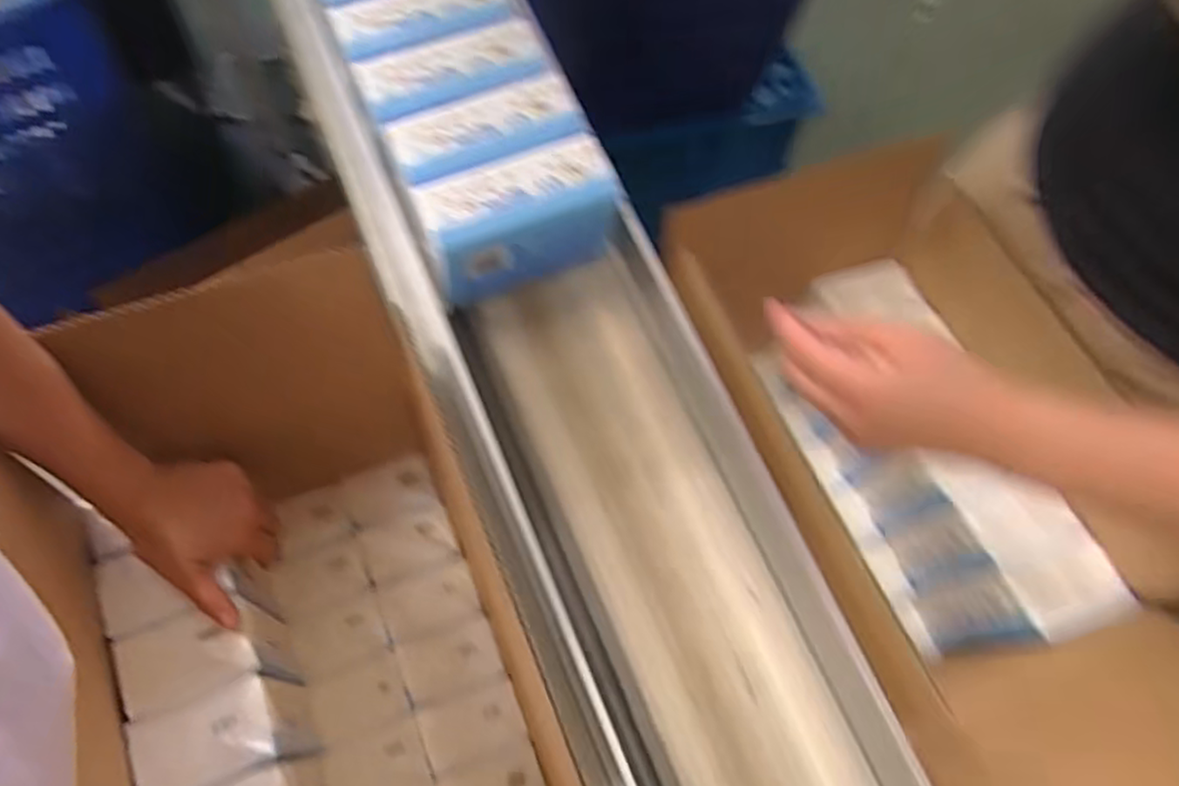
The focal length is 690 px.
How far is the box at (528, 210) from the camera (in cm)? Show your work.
Edges: (427, 251), (620, 186)
Actual size ≈ 14.8 cm
Apparent size = √((620 - 427)² + (251 - 186)²) = 204 px
Distance = focal length · actual size / apparent size = 690 · 14.8 / 204 = 50.1 cm
